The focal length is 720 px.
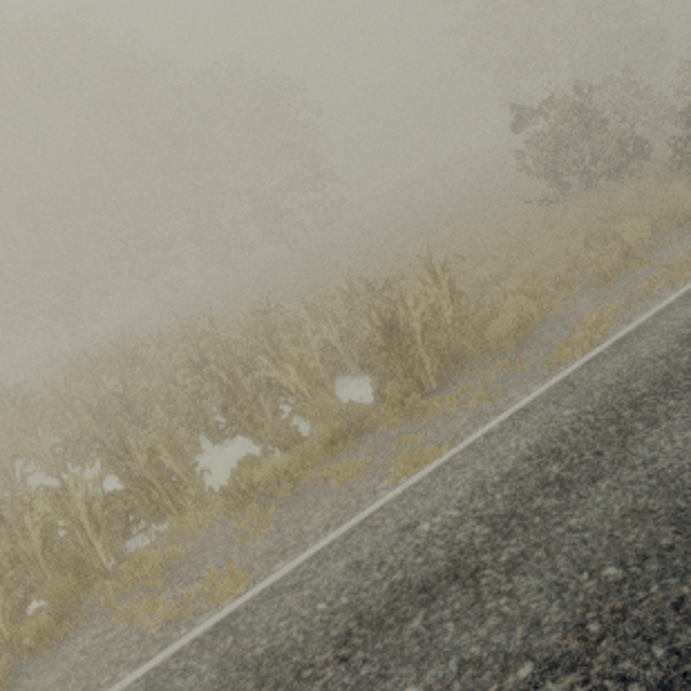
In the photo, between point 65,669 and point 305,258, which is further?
point 305,258

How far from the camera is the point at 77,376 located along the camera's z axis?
19.4 m

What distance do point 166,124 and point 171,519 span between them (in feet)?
102

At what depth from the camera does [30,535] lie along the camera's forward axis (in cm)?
934

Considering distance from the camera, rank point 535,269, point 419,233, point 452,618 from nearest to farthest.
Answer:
point 452,618 < point 535,269 < point 419,233

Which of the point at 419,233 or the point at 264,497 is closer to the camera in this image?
the point at 264,497

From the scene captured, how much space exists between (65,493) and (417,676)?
5.90m

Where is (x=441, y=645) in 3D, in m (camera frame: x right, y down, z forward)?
(0.68, 2.09, 5.21)

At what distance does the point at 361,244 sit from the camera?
32.3 meters

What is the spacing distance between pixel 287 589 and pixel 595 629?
3.11m

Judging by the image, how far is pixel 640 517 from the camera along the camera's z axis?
5631mm

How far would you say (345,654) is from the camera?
558 centimetres

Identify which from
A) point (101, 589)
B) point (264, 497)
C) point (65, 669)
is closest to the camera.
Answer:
point (65, 669)

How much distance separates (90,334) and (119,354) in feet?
78.5

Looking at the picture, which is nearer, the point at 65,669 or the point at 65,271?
the point at 65,669

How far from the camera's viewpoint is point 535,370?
10214 mm

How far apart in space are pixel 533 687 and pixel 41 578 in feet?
22.8

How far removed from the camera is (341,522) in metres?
8.11
